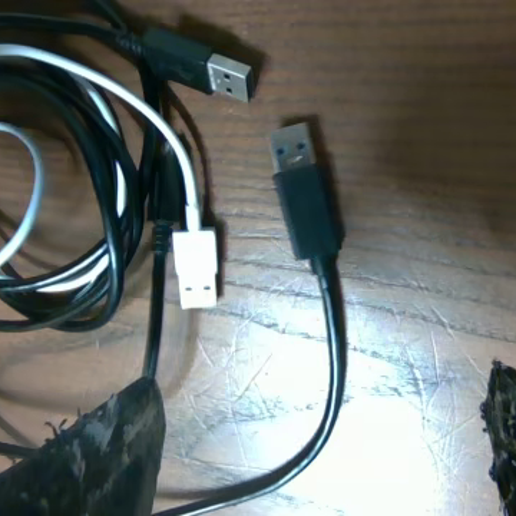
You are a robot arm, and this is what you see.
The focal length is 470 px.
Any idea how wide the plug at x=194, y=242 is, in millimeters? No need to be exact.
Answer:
14
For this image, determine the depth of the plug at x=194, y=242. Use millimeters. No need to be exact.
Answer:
150
